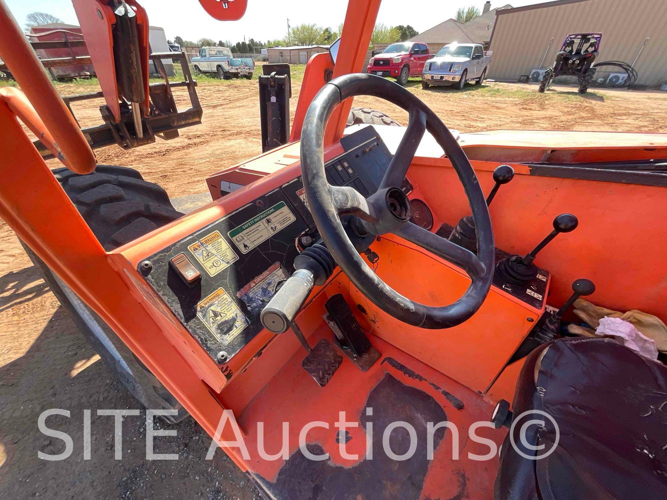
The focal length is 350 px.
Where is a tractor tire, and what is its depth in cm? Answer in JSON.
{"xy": [113, 228], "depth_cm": 131.8}
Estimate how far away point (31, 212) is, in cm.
68.0
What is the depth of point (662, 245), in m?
1.037
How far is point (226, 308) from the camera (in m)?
0.916
